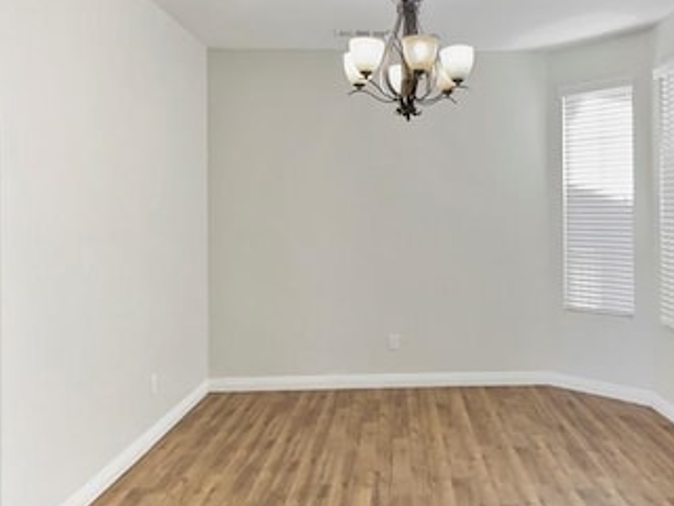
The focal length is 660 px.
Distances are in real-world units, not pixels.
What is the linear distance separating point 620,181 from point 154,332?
356 centimetres

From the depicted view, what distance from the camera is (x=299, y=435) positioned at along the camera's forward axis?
172 inches

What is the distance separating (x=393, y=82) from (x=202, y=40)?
8.35ft

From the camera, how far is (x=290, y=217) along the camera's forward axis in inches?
223

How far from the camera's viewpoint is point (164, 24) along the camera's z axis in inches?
183

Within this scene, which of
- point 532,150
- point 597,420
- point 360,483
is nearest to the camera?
point 360,483

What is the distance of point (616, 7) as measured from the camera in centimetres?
418

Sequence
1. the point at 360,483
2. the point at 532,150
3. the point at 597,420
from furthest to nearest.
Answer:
the point at 532,150
the point at 597,420
the point at 360,483

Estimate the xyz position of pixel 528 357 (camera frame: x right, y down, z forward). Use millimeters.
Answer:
(1641, 897, 5439)

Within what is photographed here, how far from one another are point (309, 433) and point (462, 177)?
2485 mm

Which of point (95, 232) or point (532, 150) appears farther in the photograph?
point (532, 150)

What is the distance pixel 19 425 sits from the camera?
282 cm

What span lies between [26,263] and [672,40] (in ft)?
13.5

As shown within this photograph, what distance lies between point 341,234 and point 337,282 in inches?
16.2

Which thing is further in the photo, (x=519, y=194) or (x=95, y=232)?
(x=519, y=194)

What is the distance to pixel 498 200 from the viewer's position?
547 centimetres

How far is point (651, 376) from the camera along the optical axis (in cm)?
464

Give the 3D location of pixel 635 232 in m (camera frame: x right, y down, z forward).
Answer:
(2.27, -0.16, 4.76)

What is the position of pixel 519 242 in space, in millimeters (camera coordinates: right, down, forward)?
(1563, -89, 5439)

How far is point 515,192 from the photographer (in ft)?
17.9

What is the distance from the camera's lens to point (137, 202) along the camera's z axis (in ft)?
13.6

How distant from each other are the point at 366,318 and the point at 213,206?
159 centimetres

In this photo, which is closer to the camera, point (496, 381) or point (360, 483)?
point (360, 483)
